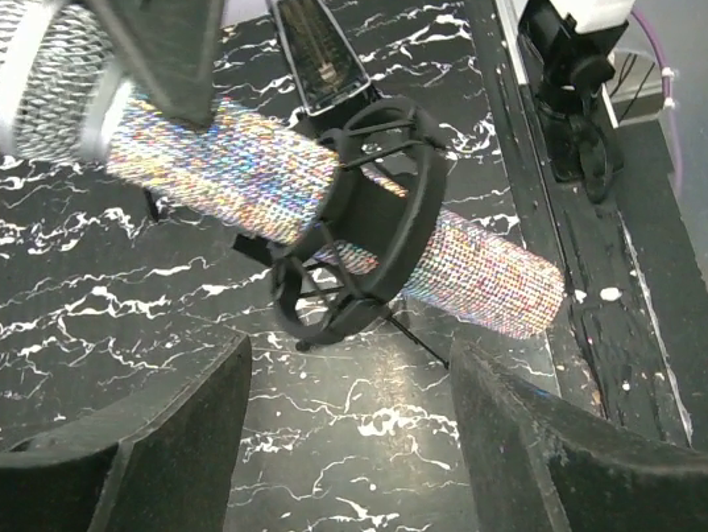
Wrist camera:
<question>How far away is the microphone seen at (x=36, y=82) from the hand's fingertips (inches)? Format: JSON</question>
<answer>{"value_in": 4.5}</answer>
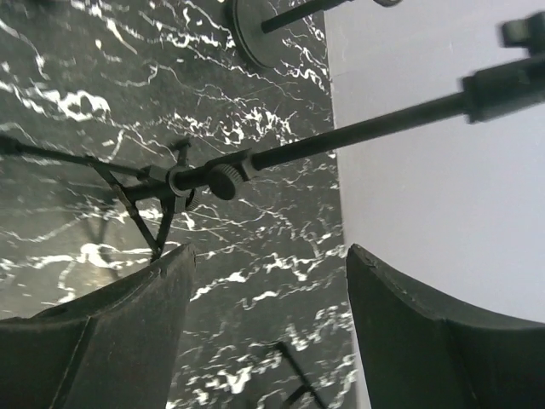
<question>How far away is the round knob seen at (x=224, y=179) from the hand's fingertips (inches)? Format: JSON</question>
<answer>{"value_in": 2.8}</answer>
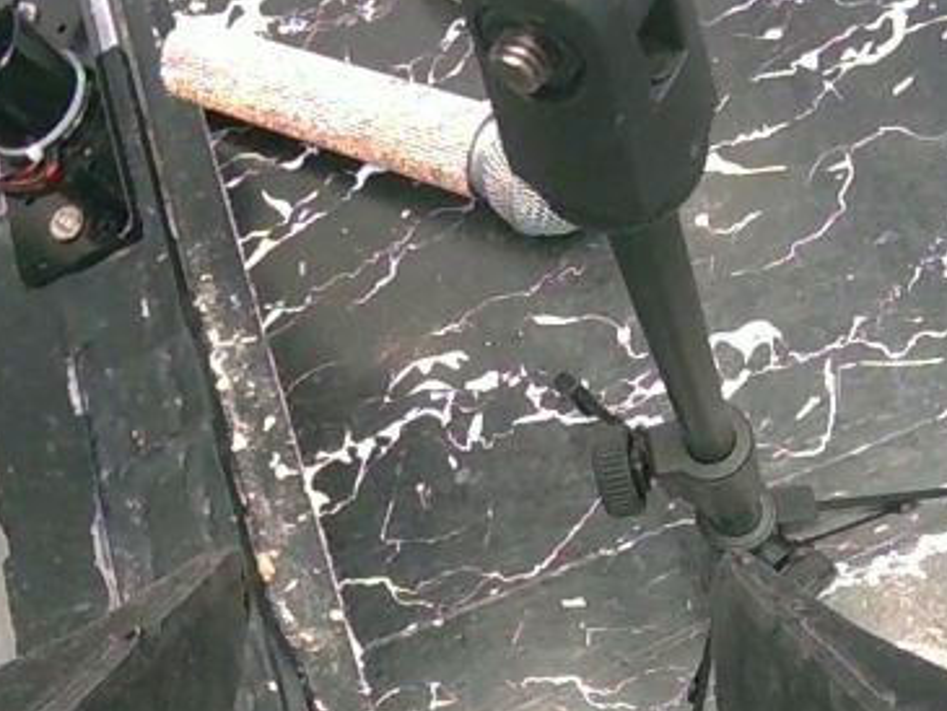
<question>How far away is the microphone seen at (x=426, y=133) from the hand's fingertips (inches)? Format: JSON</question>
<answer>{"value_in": 12.2}</answer>
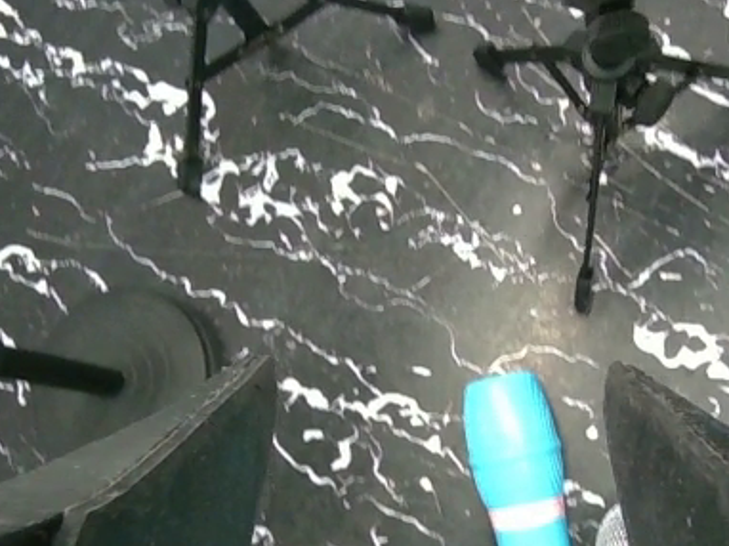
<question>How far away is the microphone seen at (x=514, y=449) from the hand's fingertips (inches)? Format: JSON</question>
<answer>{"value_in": 8.2}</answer>
